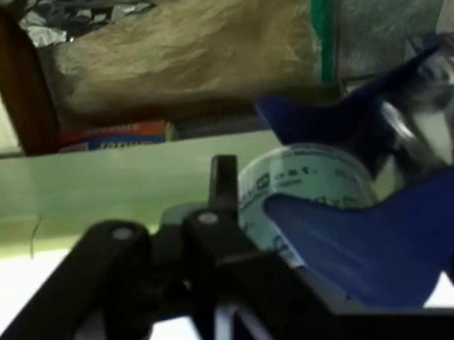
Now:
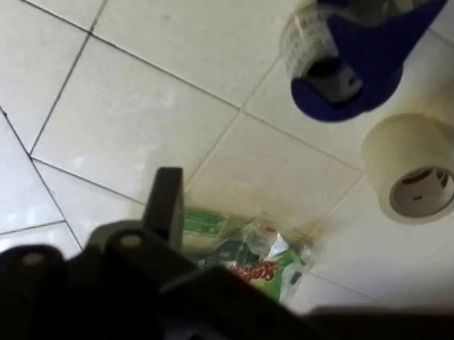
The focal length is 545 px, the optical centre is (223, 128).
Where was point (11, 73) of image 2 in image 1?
out of view
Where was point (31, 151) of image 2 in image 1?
out of view
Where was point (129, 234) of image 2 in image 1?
on the gripper
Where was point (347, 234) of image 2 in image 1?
out of view
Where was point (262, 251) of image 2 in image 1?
out of view
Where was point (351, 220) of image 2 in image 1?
out of view
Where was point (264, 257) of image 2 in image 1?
out of view
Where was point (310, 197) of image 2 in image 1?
out of view
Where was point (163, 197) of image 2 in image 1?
on the gripper
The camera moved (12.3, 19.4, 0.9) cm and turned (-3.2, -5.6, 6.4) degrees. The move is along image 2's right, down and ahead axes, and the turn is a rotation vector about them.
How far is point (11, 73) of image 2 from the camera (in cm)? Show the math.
Same point in image 1: out of view, so can't triangulate
Depth by eye ≈ 34.3 cm
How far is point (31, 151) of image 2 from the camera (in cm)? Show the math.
Same point in image 1: out of view, so can't triangulate
Depth by eye ≈ 38.0 cm
